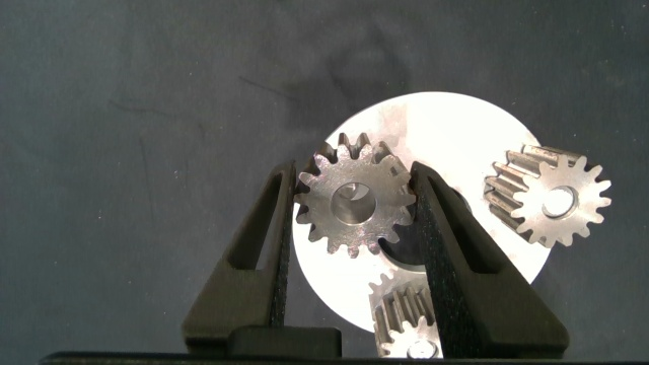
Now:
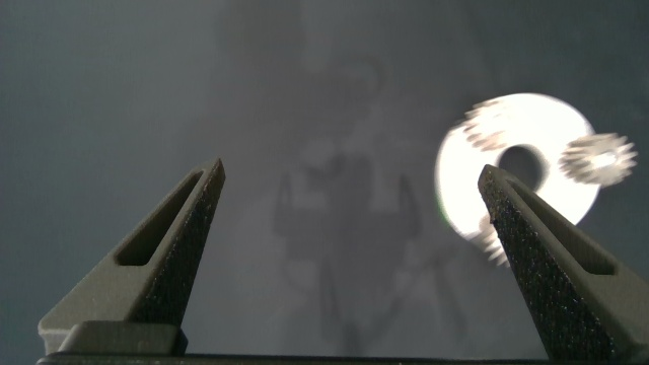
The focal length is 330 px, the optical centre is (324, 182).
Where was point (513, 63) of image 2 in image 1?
[376, 44]
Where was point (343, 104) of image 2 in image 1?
[110, 191]
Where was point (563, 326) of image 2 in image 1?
on the gripper
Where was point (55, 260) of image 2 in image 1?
out of view
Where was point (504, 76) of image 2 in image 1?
[365, 74]
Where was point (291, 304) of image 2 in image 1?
out of view
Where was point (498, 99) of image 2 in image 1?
[360, 123]
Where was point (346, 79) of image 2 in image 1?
[98, 149]
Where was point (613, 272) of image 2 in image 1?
on the gripper
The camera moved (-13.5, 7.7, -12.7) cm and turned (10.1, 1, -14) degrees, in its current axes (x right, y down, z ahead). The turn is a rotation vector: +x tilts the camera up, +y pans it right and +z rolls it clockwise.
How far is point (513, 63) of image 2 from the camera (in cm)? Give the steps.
Same point in image 1: (376, 44)
Lens distortion: small
With the camera's turn undone = (376, 44) rotated by (-10.1, -1, 14) degrees = (391, 123)
Parallax in x = 391 - 513 = -122 px
Pixels from centre = 391 - 324 = 67 px
Depth = (focal length * move right - pixels from centre * move ahead) / parallax = (330 * (-13.5) - 67 * (-12.7)) / (-122) = (-4455 - (-850.9)) / (-122) = -3604.1 / (-122) = 29.5 cm
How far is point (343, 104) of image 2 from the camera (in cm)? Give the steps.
Same point in image 1: (110, 191)
Lens distortion: small
With the camera's turn undone = (110, 191) rotated by (-10.1, -1, 14) degrees = (97, 196)
Parallax in x = 97 - 343 = -246 px
Pixels from centre = 97 - 324 = -227 px
Depth = (focal length * move right - pixels from centre * move ahead) / parallax = (330 * (-13.5) - (-227) * (-12.7)) / (-246) = (-4455 - 2882.9) / (-246) = -7337.9 / (-246) = 29.8 cm
